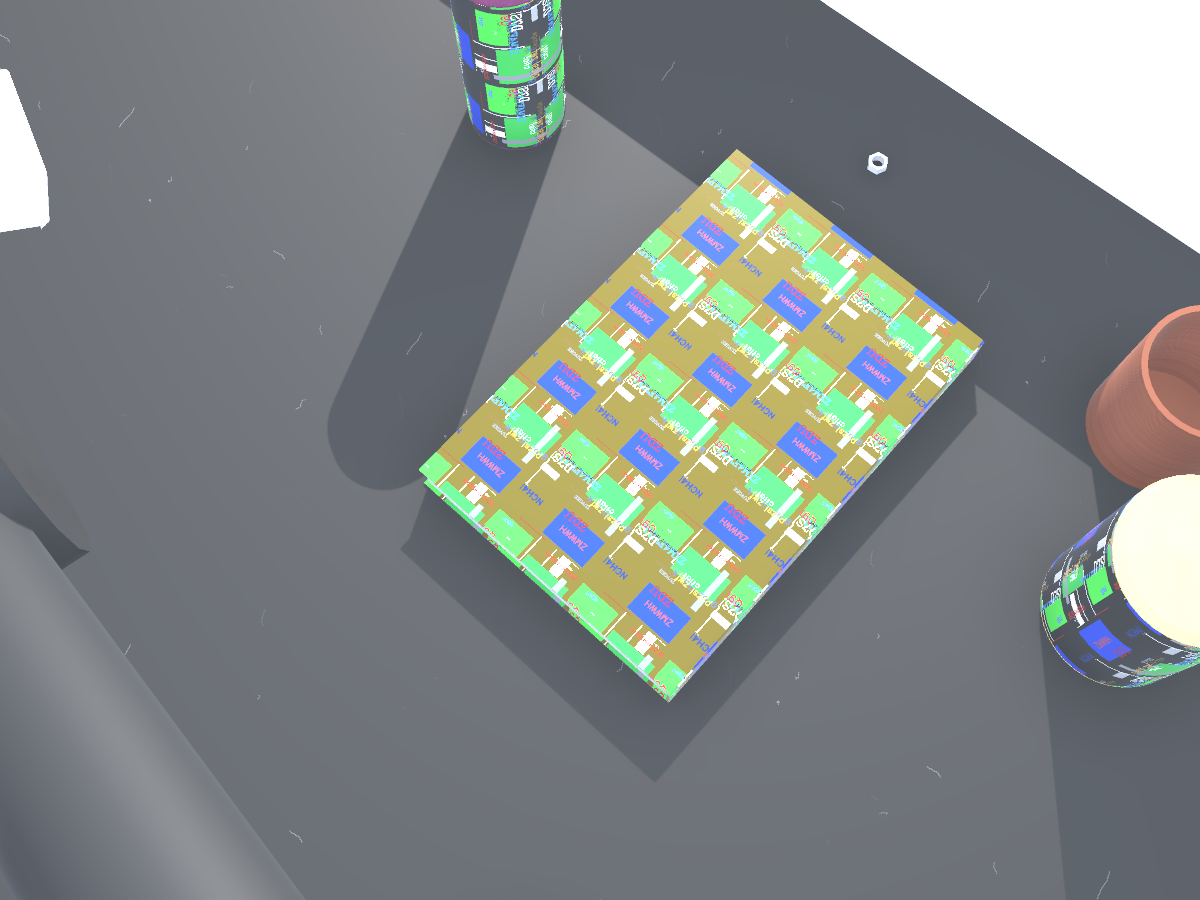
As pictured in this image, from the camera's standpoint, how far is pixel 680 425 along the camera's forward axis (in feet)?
2.263

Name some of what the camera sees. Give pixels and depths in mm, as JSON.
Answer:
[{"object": "nut", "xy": [879, 158], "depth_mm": 759}, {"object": "can", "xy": [1131, 590], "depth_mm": 576}]

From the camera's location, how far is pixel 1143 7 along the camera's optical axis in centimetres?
105.1

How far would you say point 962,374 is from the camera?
2.370 ft

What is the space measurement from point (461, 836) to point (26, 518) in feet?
0.989

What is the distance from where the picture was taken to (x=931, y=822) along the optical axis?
65.2cm

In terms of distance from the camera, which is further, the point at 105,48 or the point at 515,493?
the point at 105,48

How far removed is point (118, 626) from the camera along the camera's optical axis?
682 millimetres

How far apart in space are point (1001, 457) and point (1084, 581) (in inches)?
4.18

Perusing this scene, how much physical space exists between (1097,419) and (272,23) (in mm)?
494

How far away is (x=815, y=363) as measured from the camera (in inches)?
27.55

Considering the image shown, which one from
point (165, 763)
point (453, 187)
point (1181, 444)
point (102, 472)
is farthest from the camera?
point (453, 187)

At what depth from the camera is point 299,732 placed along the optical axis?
66.6 centimetres

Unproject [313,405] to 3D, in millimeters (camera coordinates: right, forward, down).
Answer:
(-146, 718, -23)

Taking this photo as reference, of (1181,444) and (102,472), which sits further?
(102,472)

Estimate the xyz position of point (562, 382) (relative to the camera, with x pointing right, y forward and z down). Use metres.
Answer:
(-0.019, 0.697, -0.033)

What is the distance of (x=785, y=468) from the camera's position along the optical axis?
26.87 inches

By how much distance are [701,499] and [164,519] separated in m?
0.266
